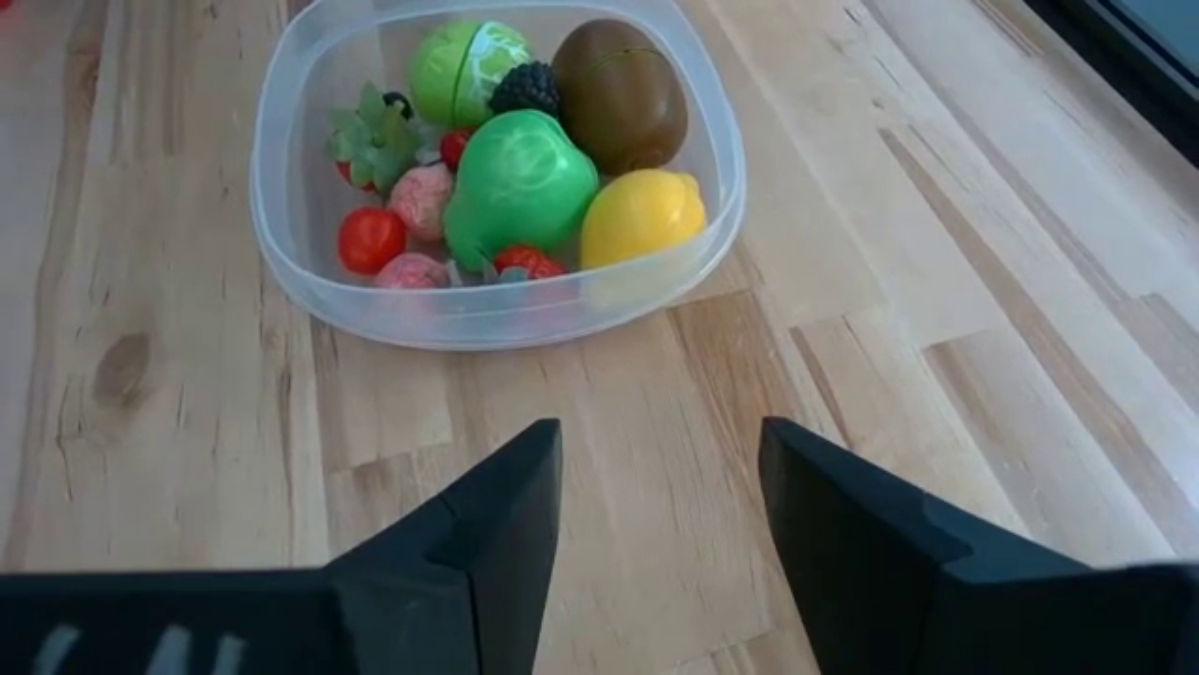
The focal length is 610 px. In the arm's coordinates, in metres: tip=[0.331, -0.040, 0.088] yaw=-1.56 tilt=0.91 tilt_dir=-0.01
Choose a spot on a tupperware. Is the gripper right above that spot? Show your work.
Tupperware: pixel (489, 315)
Going straight down, the gripper lands at: (636, 560)
Gap right in the image ≈ -0.049 m
Gap up in the image ≈ 0.072 m
Image right, in the arm's axes = (cos(yaw), sin(yaw)) = (cos(-1.56), sin(-1.56)) = (0.011, -1.000)
Image up, in the arm's axes = (-sin(yaw), cos(yaw)) = (1.000, 0.011)
Move = gap right × image right + gap up × image up = -0.049 × (0.011, -1.000) + 0.072 × (1.000, 0.011) = (0.071, 0.050) m
Goal = tip + move = (0.331, -0.040) + (0.071, 0.050) = (0.402, 0.010) m
Distance to move = √(0.071² + 0.050²) = 0.087 m
Lined up (within 0.02 m)? 0.087 ≥ 0.02, so no
